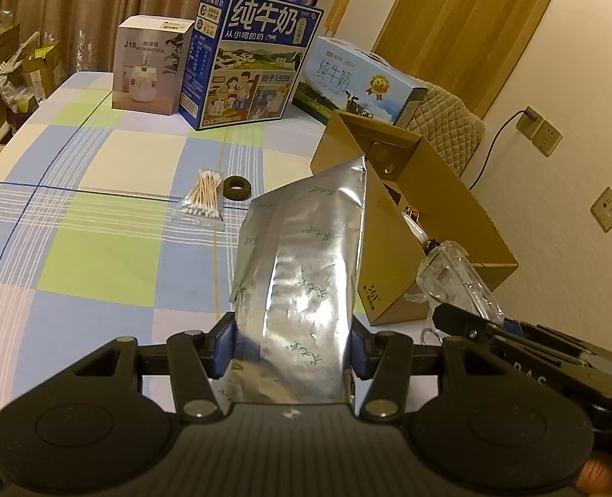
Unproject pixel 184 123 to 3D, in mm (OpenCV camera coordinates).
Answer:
(-240, -250, 548)

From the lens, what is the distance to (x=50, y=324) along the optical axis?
237 mm

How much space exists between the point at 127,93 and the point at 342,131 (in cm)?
42.9

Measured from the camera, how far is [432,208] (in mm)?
571

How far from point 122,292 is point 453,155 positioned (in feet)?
3.407

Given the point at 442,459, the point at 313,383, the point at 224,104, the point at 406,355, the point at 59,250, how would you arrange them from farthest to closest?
the point at 224,104
the point at 59,250
the point at 313,383
the point at 406,355
the point at 442,459

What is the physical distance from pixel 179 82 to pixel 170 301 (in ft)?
1.450

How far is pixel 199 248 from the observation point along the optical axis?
1.250 feet

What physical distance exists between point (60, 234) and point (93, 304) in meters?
0.119

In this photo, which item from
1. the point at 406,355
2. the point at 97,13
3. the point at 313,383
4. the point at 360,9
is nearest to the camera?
the point at 406,355

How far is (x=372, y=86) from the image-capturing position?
0.624 metres

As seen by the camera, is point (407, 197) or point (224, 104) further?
point (407, 197)

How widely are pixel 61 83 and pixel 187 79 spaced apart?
2.865 ft

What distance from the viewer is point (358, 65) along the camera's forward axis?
61.9cm

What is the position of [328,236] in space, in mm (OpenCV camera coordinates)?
(11, -6, 156)

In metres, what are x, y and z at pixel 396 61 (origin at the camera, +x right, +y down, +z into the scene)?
(0.262, -0.527, 0.738)

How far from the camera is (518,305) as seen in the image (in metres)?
0.784

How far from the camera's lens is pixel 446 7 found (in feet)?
1.979

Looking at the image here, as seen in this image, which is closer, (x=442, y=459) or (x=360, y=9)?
(x=442, y=459)

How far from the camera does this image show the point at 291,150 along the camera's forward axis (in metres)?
0.611

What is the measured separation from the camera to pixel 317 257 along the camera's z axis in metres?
0.151

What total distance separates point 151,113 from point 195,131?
4.36 inches

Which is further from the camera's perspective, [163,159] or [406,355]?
[163,159]
